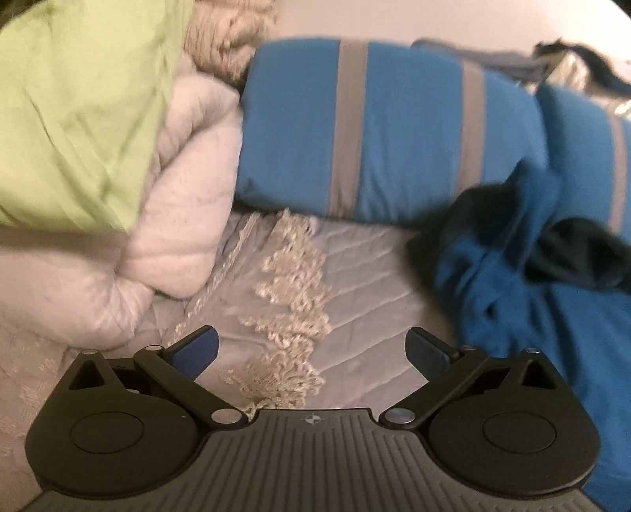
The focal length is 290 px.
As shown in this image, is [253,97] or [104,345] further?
[253,97]

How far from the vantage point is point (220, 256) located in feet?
1.31

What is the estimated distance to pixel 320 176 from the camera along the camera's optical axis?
42.9 centimetres

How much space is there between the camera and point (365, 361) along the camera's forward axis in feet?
0.85

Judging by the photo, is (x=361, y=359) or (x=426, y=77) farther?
(x=426, y=77)

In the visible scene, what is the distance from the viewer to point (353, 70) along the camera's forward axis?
0.38 meters

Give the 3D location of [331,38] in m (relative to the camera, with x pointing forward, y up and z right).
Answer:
(0.377, 0.371, 0.030)

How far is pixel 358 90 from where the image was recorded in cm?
38.2

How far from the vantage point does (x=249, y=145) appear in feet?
1.36

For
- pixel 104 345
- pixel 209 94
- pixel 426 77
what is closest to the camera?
pixel 104 345

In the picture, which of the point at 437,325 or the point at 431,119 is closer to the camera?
the point at 437,325

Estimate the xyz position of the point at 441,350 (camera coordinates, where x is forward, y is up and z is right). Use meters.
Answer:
(0.098, -0.033, 0.048)

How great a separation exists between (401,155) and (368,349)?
28.9 cm

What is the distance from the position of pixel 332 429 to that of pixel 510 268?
0.32 metres

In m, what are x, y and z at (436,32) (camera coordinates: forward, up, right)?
(0.544, 0.614, 0.330)

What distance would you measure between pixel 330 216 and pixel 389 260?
0.13 meters

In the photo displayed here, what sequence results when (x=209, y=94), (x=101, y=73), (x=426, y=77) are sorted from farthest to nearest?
(x=426, y=77), (x=209, y=94), (x=101, y=73)

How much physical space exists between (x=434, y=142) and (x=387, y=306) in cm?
26.2

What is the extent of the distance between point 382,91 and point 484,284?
311mm

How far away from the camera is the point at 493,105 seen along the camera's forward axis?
14.09 inches

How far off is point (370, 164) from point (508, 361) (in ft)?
1.25

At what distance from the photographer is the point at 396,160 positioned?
40.6 cm

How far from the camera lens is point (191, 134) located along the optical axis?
317 millimetres
